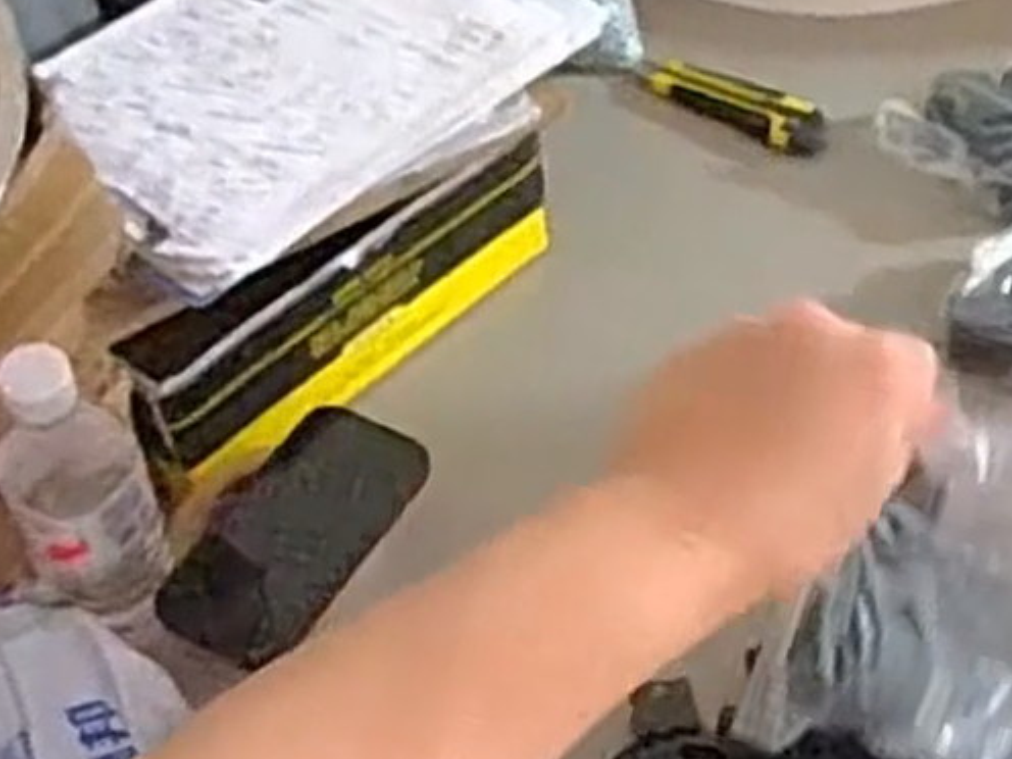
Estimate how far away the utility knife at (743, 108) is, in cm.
109.7
